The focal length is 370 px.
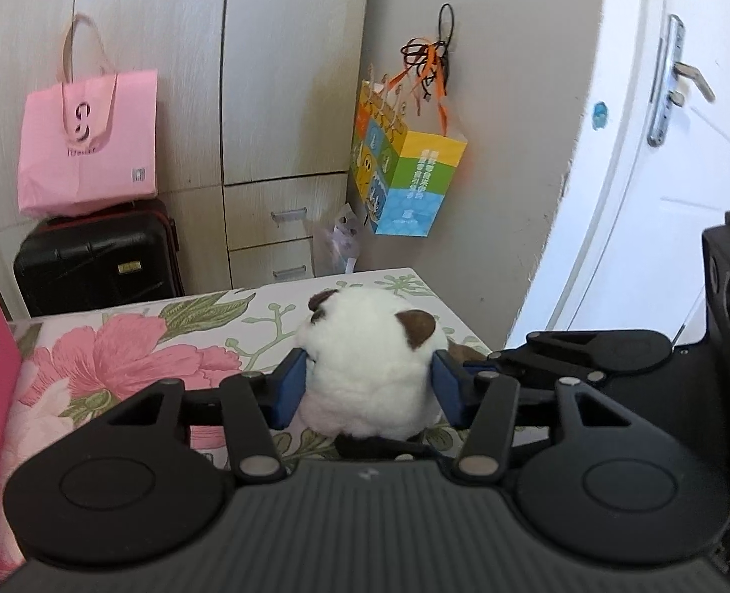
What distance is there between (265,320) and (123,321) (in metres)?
0.108

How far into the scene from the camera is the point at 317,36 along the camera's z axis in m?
0.713

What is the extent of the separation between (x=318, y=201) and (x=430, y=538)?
100.5 centimetres

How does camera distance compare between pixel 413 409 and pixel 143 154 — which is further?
pixel 143 154

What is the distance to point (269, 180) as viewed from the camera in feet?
2.910

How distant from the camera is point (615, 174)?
0.410 metres

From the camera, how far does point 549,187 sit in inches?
16.57

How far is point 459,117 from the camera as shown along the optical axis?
0.548m

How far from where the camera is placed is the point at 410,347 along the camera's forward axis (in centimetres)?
15.1

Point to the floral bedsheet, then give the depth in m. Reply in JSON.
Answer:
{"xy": [128, 357], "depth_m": 0.206}

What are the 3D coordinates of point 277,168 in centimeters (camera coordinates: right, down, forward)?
(-22.1, -32.0, 87.9)

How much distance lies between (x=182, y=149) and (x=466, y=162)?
0.619 m

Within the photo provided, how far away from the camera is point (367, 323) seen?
6.05 inches

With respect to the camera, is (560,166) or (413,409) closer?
(413,409)

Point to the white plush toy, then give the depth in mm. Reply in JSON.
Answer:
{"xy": [367, 362], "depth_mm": 145}

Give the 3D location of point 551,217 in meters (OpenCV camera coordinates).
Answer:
(0.240, -0.098, 0.429)

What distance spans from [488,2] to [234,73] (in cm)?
55.6

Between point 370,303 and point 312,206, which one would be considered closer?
point 370,303

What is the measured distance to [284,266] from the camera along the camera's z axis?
1063mm
